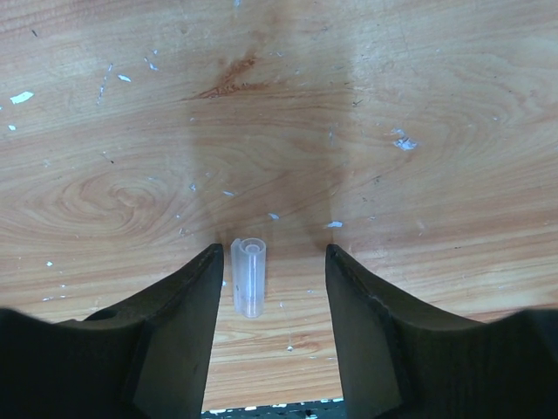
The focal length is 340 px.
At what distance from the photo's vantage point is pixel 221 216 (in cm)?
14.2

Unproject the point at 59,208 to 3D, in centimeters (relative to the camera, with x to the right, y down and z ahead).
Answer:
(-9.1, 0.0, 14.1)

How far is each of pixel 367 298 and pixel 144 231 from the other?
0.332 ft

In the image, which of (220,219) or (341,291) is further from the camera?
(220,219)

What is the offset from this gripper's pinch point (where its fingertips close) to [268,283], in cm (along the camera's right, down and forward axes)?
(0.2, 1.7, 1.4)

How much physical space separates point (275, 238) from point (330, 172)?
0.038 m

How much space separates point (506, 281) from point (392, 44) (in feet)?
0.413

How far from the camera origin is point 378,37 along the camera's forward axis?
0.106 metres

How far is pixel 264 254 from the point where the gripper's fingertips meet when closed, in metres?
0.003

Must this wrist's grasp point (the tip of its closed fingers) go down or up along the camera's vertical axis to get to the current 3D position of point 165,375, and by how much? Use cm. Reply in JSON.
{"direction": "down", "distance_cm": 1.7}

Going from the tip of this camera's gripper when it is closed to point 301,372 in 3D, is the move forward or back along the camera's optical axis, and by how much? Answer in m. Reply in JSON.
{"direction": "forward", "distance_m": 0.052}

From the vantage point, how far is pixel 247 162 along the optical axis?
0.129 metres

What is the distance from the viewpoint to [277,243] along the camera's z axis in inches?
5.90

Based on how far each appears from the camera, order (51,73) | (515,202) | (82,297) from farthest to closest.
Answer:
(82,297), (515,202), (51,73)

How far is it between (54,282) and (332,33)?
16.6 cm

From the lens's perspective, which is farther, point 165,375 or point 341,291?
point 341,291

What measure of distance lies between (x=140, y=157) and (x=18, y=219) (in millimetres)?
66

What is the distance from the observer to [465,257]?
0.502ft

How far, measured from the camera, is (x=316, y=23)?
0.341 feet

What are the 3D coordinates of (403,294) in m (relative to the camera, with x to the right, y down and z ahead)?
(0.034, 0.024, 0.092)

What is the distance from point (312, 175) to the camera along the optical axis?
0.432 feet

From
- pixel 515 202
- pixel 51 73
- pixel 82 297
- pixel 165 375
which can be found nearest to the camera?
pixel 165 375

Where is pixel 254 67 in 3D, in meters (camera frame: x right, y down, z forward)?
(-0.007, -0.046, 0.111)

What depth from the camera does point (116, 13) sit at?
0.103 metres

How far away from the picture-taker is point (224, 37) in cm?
10.6

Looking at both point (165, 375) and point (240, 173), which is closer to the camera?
point (165, 375)

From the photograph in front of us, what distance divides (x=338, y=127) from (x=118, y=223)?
0.100m
